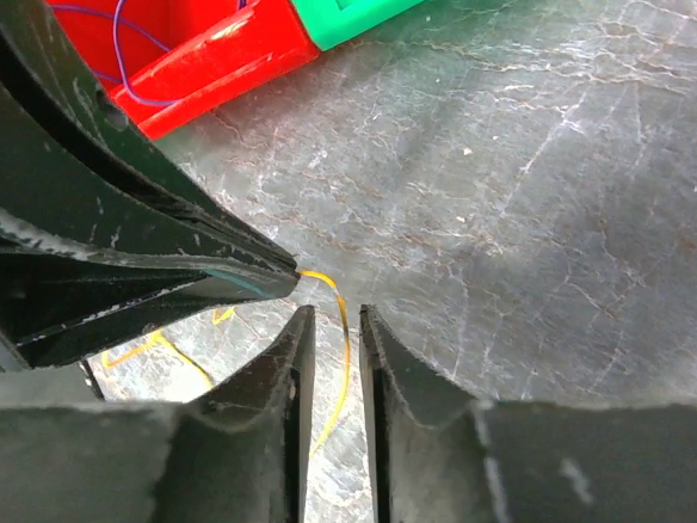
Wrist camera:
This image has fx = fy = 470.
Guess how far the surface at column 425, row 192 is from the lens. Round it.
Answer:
~7 inches
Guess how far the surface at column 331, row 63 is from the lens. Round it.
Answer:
~8 inches
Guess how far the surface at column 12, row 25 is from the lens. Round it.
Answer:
~3 inches
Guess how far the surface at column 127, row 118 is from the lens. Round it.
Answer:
~4 inches
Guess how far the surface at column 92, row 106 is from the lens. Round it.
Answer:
~4 inches
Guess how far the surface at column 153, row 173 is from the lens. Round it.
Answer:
~4 inches
